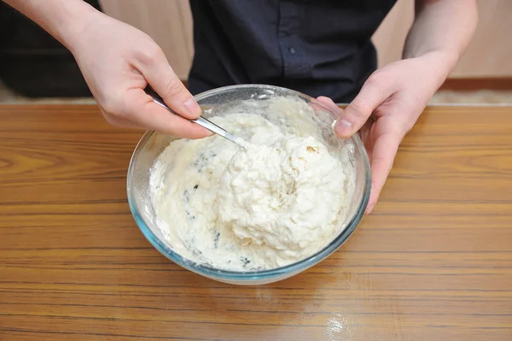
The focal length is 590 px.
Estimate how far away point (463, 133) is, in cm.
68.9
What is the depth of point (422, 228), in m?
0.62
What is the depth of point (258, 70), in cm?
77.6
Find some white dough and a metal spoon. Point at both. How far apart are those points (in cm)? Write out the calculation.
White dough: at (253, 190), depth ≈ 58.8 cm
Metal spoon: at (199, 120), depth ≈ 58.8 cm
Gap across the image ≈ 8.8 cm
Depth gap = 58.8 - 58.8 = 0.0 cm
Distance = sqrt(gap across the image^2 + depth gap^2) = sqrt(8.8^2 + 0.0^2) = 8.8 cm
